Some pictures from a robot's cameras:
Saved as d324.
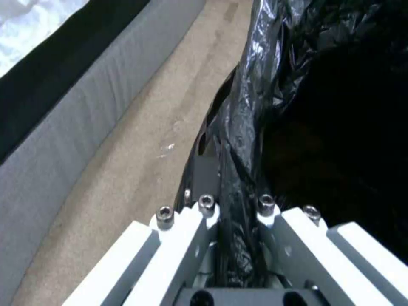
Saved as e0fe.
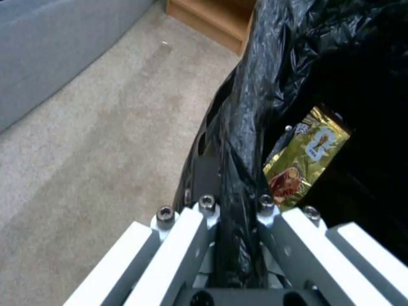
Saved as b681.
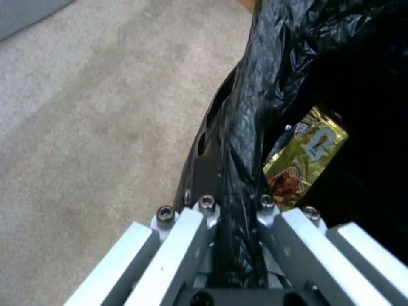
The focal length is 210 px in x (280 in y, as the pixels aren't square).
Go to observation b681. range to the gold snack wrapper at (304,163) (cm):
23
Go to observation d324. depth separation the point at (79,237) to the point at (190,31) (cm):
50
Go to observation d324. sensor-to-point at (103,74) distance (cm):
53
